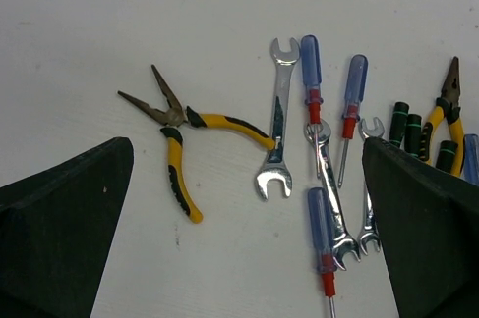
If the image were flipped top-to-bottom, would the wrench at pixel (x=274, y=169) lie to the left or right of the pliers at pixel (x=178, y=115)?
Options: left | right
right
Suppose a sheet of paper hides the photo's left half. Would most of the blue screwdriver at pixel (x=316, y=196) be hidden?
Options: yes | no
no
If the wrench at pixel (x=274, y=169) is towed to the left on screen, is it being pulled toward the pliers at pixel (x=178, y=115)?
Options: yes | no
yes
